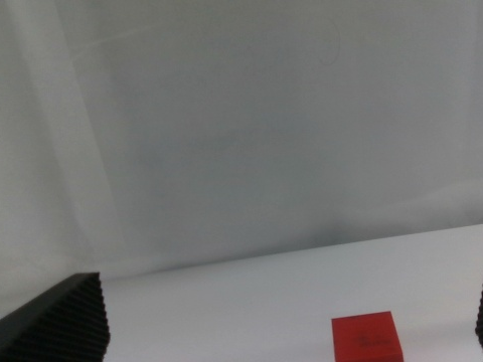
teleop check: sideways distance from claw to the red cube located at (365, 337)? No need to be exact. Maybe 6 cm to the right.
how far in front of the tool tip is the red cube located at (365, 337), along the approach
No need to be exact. It's 19 cm.
